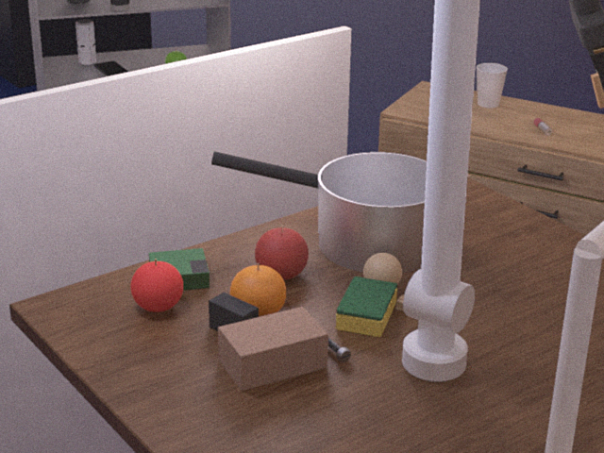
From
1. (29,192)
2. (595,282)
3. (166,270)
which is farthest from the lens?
(29,192)

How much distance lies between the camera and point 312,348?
143.1 cm

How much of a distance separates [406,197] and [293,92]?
0.434 metres

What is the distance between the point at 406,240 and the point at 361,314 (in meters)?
0.189

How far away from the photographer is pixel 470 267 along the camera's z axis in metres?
1.701

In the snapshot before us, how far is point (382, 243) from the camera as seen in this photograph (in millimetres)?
1653

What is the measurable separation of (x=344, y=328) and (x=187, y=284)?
0.251 metres

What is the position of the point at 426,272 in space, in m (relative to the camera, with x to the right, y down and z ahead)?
(0.155, 0.057, 1.384)

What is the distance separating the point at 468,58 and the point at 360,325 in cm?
44.3

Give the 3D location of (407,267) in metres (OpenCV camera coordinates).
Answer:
(0.160, 0.062, 1.682)

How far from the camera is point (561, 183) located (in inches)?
107.26

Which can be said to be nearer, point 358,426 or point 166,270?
point 358,426

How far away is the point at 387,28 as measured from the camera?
5305 millimetres

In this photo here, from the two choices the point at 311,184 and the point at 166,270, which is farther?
the point at 311,184

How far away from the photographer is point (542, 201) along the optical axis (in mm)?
2768

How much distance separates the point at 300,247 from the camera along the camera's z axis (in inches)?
64.07

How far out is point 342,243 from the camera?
1.681 metres

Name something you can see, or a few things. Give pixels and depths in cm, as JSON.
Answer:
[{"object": "box", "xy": [273, 347], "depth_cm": 140.2}, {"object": "pot", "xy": [355, 222], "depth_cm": 164.9}]
